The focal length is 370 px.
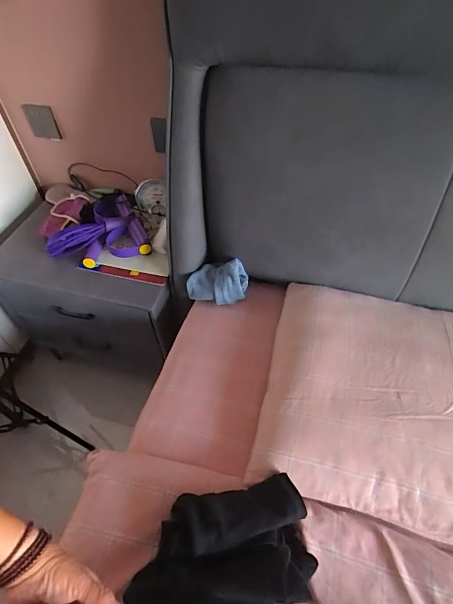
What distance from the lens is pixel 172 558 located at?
489mm

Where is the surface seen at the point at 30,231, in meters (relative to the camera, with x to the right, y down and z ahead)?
(-0.576, -0.208, 1.086)

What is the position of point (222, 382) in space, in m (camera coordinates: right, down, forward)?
(-0.007, 0.159, 0.727)

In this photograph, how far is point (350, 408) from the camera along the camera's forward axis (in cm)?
62.1

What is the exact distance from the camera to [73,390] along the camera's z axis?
4.435ft

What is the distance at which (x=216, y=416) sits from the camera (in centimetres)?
69.2

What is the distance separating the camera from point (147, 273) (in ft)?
3.156

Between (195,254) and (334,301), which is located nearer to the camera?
(334,301)

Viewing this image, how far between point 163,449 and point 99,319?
47.2 centimetres

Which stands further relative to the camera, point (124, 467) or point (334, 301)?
point (334, 301)

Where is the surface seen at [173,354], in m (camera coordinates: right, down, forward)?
(-0.114, 0.112, 0.793)

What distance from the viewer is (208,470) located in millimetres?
628

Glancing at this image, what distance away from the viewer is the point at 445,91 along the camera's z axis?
1.828ft

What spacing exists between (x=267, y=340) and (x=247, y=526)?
1.139 feet

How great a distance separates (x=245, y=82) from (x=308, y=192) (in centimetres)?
23.0

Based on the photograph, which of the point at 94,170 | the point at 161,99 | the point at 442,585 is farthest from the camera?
the point at 94,170

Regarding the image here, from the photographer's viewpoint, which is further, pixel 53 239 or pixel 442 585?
pixel 53 239

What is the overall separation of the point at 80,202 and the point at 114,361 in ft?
1.749

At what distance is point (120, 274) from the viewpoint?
97.6 cm

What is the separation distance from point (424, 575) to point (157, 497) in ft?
1.309

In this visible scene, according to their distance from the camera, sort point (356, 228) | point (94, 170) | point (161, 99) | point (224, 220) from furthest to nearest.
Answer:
1. point (94, 170)
2. point (161, 99)
3. point (224, 220)
4. point (356, 228)

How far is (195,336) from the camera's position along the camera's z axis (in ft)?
2.654

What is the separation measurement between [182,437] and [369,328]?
1.351 feet
